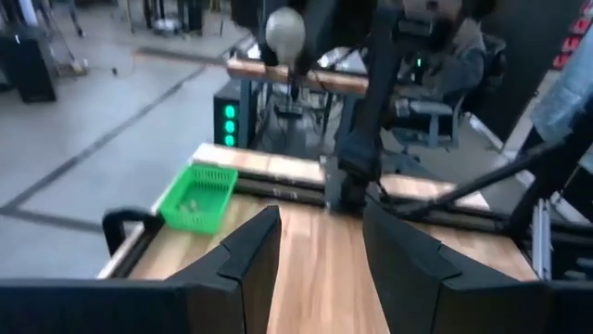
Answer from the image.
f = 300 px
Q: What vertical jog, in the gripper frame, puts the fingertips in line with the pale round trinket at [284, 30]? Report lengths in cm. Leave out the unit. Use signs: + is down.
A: -7
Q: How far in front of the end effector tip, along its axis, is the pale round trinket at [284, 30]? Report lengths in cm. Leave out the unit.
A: 3
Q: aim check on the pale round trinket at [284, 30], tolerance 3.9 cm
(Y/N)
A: N.
